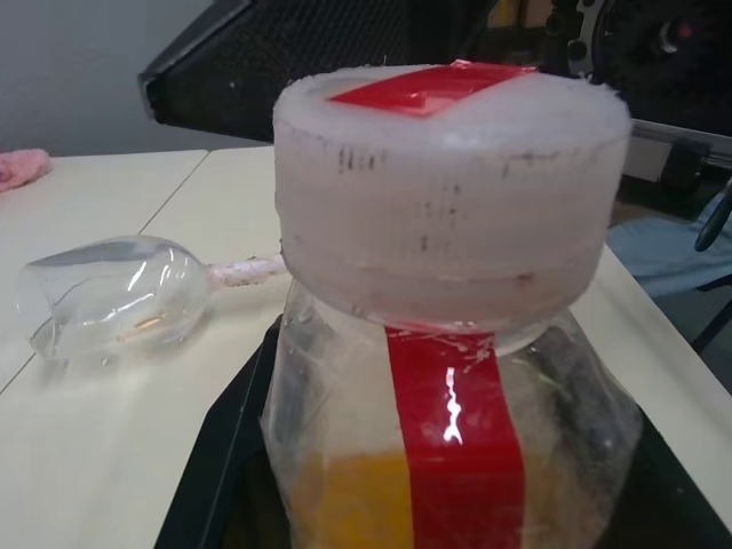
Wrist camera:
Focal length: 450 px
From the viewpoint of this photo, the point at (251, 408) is 6.5 centimeters away.
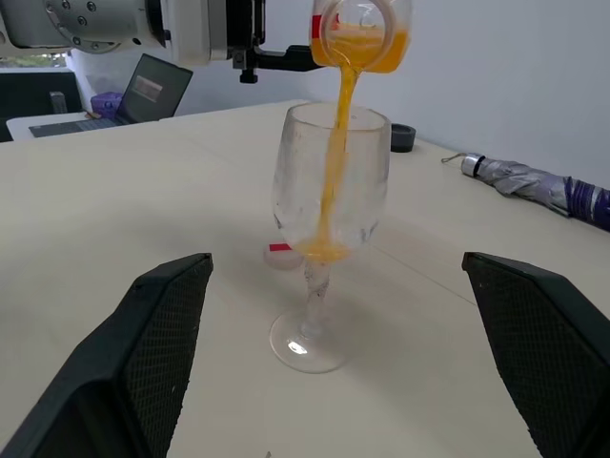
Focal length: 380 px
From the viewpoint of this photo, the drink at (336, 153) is 20.2 centimeters away.
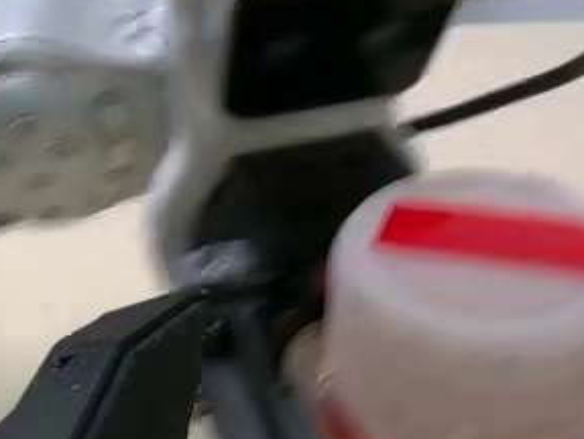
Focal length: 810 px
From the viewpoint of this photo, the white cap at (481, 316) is 9.7 centimeters away.
